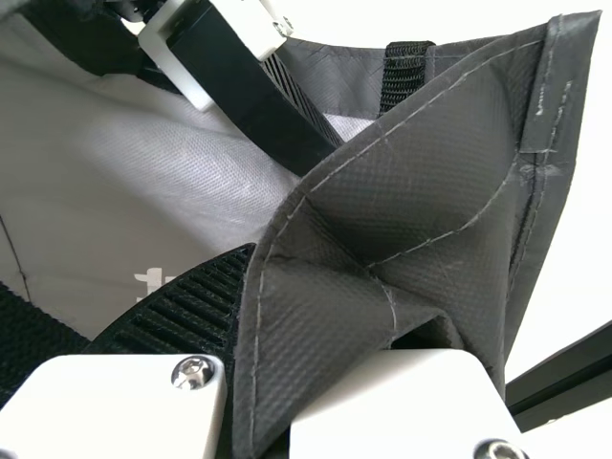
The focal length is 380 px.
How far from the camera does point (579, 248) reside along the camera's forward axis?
0.26m

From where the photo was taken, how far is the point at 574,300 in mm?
274

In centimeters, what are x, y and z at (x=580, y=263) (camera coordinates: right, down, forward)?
(19.2, 2.4, 26.0)

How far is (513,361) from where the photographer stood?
33.8 centimetres

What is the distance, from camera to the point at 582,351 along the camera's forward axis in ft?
0.92

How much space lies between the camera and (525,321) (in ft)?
1.03

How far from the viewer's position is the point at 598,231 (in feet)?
0.80

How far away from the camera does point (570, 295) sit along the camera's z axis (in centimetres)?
27.5

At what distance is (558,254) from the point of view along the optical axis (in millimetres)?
270

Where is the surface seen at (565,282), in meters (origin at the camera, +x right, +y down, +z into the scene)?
(0.191, 0.039, 0.274)

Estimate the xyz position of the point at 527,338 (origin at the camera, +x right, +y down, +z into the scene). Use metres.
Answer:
(0.188, 0.093, 0.317)

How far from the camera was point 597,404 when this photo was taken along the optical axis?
11.38 inches
